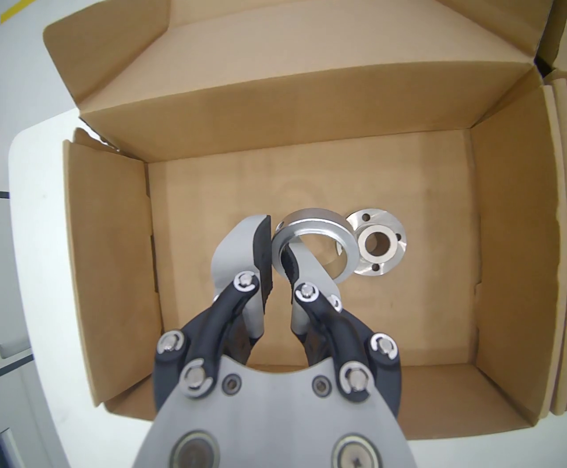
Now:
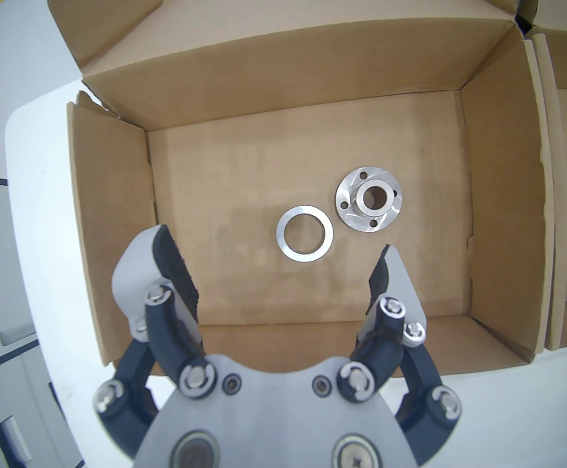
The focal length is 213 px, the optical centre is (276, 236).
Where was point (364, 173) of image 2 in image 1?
[367, 215]
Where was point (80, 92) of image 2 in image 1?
[77, 129]
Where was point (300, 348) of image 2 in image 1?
hidden
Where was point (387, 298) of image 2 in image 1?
moved
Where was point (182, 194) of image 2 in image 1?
[180, 227]
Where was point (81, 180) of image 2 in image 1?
[76, 219]
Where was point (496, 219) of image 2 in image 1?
[506, 271]
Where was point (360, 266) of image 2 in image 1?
[361, 310]
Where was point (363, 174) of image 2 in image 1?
[365, 216]
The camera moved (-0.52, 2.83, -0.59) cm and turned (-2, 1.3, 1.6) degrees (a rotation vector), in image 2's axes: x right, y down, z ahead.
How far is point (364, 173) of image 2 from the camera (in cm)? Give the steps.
Match in image 1: (367, 215)
Lens distortion: small
Corrected for the turn = (367, 215) rotated by (2, -1.3, -1.6) degrees = (361, 205)
Shift in y = 205 - 173 = 32 px
Pixels from centre = 205 - 236 = -31 px
Depth = (focal length * move down - pixels from centre * move ahead) / shift = (213 * 2.83 - (-31) * (-0.59)) / 32 = (602.79 - 18.29) / 32 = 584.5 / 32 = 18.3 cm
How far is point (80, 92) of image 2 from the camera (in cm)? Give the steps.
Match in image 1: (77, 129)
Lens distortion: too large to triangulate
Depth by eye: about 14.9 cm
